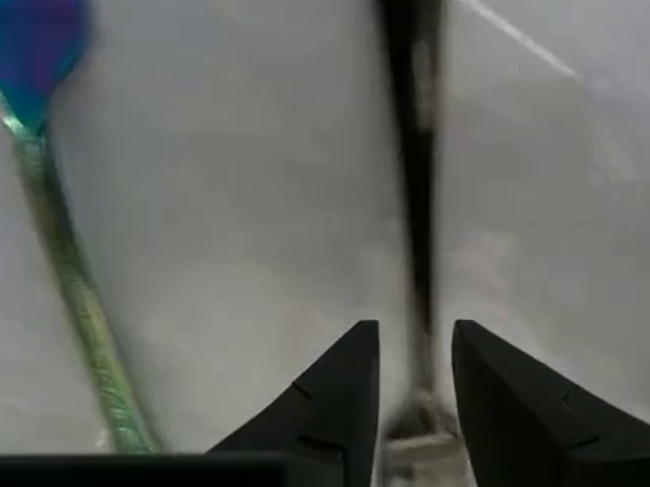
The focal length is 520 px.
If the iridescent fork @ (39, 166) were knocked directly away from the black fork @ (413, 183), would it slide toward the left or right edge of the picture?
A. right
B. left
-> B
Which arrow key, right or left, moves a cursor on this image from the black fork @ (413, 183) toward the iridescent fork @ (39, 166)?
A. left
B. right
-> A
